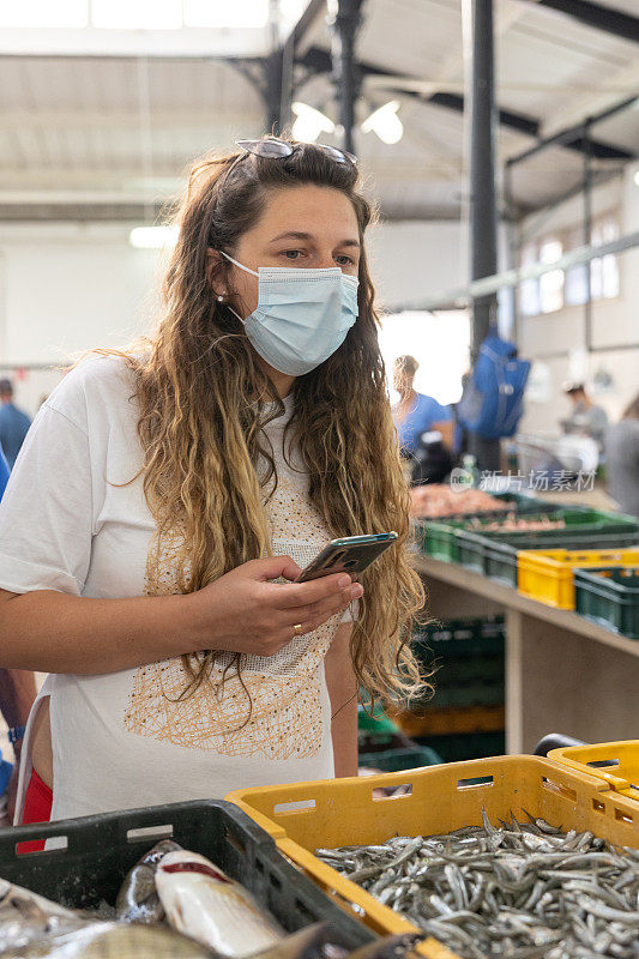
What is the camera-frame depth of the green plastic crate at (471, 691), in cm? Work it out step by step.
Edges: (430, 698), (504, 697)
Physical span across the line of sight ≈ 32.4 cm
Apparent span = sqrt((504 - 430)^2 + (698 - 697)^2) = 74 px
Focal length ≈ 1010 px
Distance from the camera = focal length * physical span / apparent span = 1010 * 32.4 / 74 = 442.2 cm
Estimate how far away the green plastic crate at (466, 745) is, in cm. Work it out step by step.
Edges: (417, 743), (504, 736)
Physical span across the line of sight ≈ 37.8 cm
Apparent span = sqrt((504 - 417)^2 + (743 - 736)^2) = 87 px
Distance from the camera = focal length * physical span / apparent span = 1010 * 37.8 / 87 = 438.8 cm
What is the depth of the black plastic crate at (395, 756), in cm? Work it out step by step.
Edges: (358, 766), (436, 753)
Physical span across the line of sight ≈ 27.8 cm
Apparent span = sqrt((436 - 358)^2 + (766 - 753)^2) = 79 px
Distance from the camera = focal length * physical span / apparent span = 1010 * 27.8 / 79 = 355.4 cm
